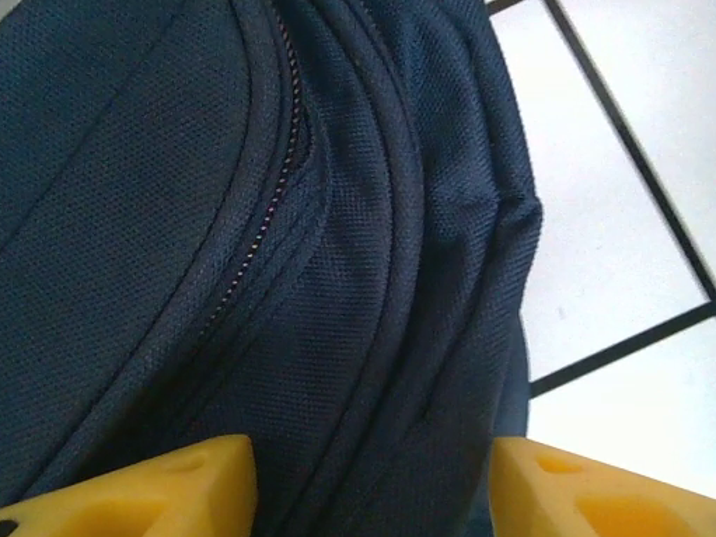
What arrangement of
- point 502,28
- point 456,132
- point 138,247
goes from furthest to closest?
point 502,28, point 456,132, point 138,247

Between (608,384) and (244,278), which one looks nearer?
(244,278)

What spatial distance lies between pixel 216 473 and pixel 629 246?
0.119 m

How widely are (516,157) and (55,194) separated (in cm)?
9.8

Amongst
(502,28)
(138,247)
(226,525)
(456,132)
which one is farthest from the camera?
(502,28)

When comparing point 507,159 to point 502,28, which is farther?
point 502,28

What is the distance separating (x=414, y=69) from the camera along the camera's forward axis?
129 mm

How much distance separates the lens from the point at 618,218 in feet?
0.480

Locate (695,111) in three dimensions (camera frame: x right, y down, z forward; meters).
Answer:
(0.091, -0.042, 0.147)

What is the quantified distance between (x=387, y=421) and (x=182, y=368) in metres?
0.042

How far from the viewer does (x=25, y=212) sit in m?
0.104

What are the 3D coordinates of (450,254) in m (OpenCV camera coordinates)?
(0.020, -0.003, 0.121)

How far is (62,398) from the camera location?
9.8 centimetres

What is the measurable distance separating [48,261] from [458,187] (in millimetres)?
85

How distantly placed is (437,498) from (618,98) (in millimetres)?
115

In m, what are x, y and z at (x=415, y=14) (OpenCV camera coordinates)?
(0.014, -0.060, 0.129)

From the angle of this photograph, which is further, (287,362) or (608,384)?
(608,384)

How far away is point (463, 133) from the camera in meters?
0.126

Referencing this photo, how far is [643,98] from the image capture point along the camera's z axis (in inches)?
5.85

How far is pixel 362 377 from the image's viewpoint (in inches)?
4.43

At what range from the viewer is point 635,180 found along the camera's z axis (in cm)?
14.7

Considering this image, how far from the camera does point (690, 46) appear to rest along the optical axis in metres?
0.149

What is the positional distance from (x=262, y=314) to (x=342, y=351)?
0.060 feet
